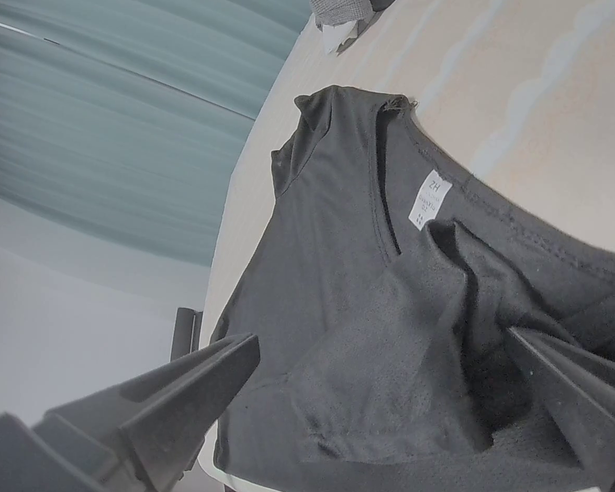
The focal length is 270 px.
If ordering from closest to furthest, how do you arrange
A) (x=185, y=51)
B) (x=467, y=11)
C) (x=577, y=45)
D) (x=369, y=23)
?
(x=577, y=45), (x=467, y=11), (x=369, y=23), (x=185, y=51)

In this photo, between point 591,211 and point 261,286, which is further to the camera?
point 261,286

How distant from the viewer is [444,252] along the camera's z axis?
0.114m

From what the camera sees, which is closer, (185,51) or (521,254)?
(521,254)

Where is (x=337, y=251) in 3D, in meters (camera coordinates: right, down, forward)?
(0.023, 0.005, 0.211)

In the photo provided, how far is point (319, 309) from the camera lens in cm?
21.7

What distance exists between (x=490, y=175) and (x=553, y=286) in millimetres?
57

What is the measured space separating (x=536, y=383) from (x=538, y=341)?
13 millimetres

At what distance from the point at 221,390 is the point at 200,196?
2.280 metres

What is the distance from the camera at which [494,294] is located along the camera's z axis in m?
0.087

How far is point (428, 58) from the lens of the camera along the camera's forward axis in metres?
0.155

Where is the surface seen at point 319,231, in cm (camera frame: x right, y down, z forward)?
(1.0, -1.3, 24.8)

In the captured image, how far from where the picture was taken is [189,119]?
1623mm

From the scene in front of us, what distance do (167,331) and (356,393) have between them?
2.615m

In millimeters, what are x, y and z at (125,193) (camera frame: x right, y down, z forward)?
(-1476, -356, 2023)

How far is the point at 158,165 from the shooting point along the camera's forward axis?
1878mm

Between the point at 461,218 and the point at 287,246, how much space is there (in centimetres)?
23.0

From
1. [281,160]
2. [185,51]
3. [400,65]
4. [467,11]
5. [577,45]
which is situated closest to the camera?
[577,45]

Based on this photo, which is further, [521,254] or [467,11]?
[467,11]

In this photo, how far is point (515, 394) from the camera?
7.3cm

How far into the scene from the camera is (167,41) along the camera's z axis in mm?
1213

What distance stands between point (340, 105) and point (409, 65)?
100 millimetres

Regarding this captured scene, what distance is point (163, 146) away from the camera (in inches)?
69.48
